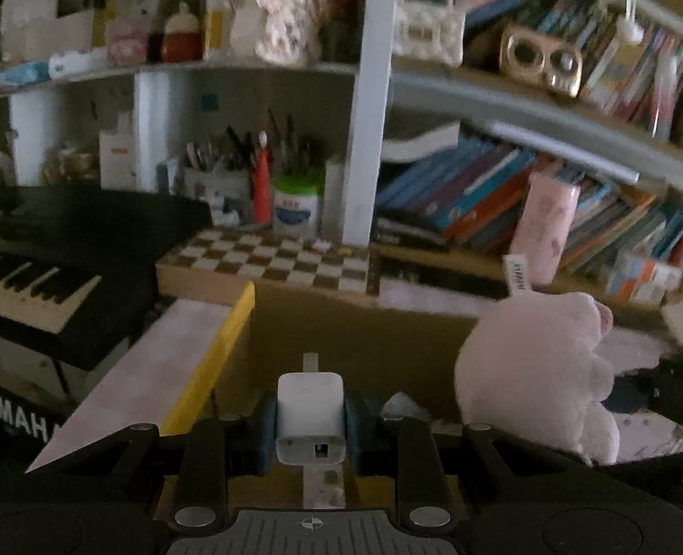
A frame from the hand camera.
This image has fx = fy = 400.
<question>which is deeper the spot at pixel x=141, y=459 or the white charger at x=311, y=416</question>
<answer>The white charger at x=311, y=416</answer>
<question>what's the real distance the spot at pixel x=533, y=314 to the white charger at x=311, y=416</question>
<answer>10.6 cm</answer>
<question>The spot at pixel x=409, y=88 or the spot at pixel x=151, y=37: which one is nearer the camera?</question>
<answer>The spot at pixel x=151, y=37</answer>
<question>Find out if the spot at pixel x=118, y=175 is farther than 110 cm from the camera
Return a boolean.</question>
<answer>False</answer>
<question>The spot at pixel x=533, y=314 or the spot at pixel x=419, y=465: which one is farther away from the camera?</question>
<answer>The spot at pixel x=533, y=314</answer>
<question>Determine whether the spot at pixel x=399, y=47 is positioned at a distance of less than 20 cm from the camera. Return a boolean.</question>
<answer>False</answer>
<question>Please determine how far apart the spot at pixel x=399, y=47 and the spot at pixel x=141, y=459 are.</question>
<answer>55.5 cm</answer>
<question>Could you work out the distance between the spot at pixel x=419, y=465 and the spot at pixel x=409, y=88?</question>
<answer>78.2 cm</answer>
